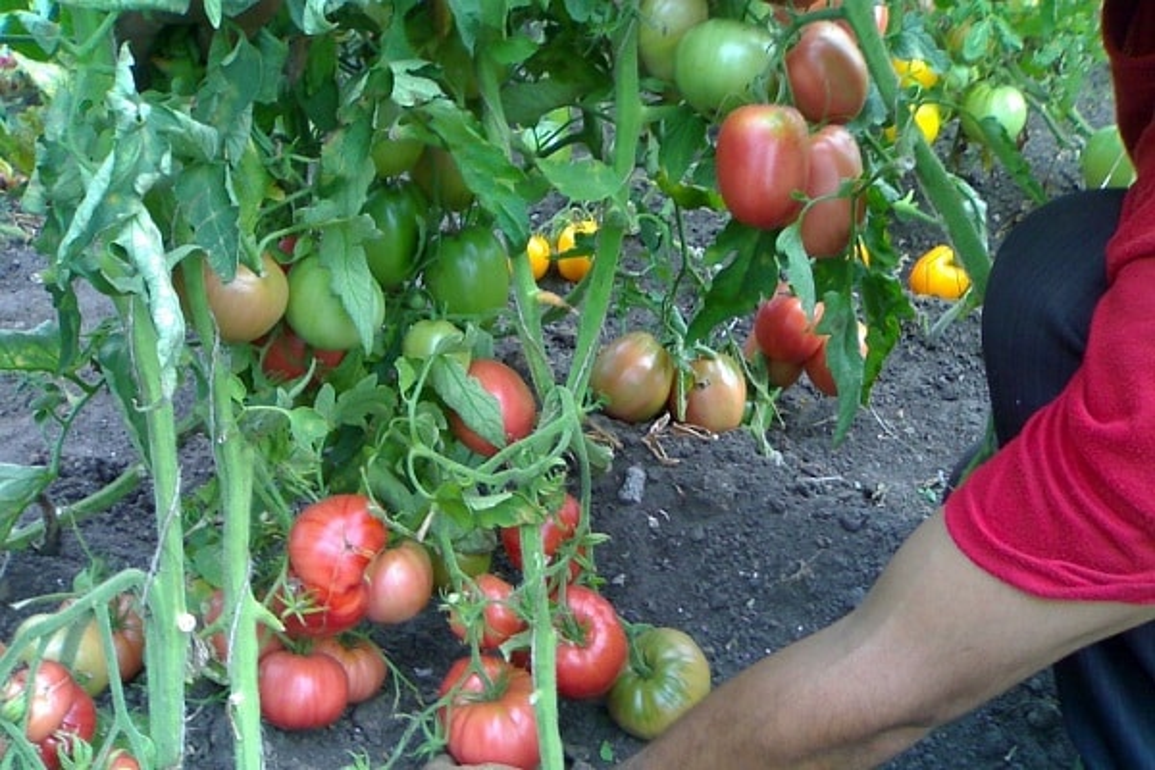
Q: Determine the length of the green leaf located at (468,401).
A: 0.06 m.
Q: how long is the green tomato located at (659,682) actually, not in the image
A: 0.07 m.
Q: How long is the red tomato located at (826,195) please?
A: 0.08 m.
